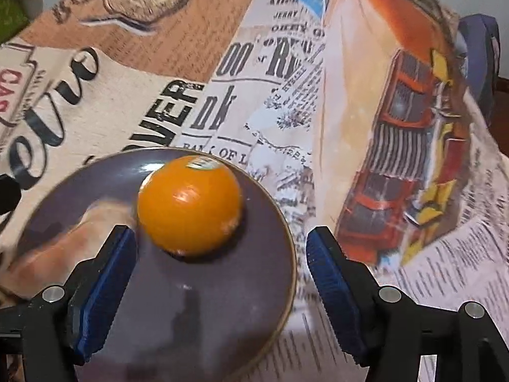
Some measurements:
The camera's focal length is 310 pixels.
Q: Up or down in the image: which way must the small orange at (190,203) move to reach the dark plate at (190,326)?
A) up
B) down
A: B) down
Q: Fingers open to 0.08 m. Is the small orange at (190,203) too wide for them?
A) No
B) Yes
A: A) No
